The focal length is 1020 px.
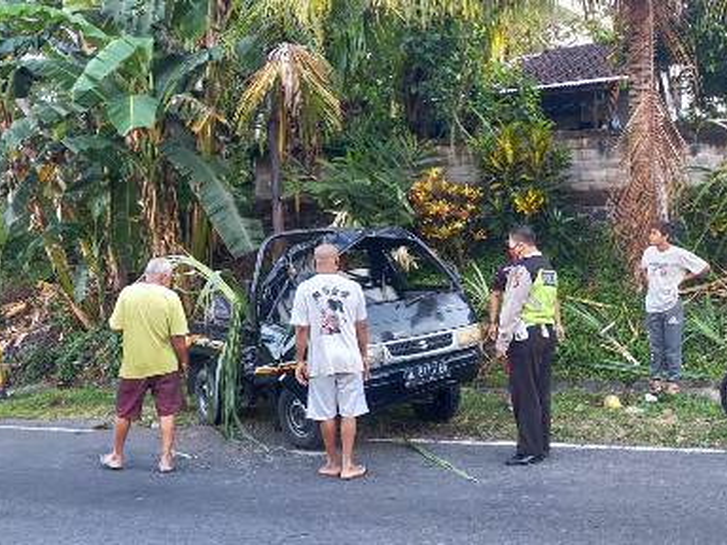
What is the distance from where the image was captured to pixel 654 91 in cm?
1038

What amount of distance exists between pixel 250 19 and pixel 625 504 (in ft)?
23.6

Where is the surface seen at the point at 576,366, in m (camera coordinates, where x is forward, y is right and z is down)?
(10.61, 2.23, 0.98)

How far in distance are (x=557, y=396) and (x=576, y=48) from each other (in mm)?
15723

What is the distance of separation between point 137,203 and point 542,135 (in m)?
5.09

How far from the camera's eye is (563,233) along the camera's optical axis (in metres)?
12.9

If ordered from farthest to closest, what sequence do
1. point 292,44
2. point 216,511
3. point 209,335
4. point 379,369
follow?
point 292,44 > point 209,335 > point 379,369 > point 216,511

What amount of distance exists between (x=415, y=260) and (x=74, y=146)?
152 inches

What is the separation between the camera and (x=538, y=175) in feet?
42.4

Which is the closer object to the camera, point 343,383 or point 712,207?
point 343,383

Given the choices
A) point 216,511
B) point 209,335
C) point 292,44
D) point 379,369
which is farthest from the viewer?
point 292,44

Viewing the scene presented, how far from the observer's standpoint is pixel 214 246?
1345cm

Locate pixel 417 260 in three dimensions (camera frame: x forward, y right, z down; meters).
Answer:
(11.29, 0.60, -0.14)

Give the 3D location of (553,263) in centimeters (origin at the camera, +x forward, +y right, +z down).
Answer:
(1295, 242, -11)

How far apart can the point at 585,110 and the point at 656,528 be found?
634 inches

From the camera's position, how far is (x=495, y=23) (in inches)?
454

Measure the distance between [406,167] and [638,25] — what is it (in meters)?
4.15

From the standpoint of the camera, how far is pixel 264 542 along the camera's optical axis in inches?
228

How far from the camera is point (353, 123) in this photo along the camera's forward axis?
14566mm

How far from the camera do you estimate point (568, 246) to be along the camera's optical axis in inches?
512

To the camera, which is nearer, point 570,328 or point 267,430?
point 267,430

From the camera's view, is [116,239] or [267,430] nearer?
[267,430]

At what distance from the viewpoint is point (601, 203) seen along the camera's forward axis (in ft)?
43.4
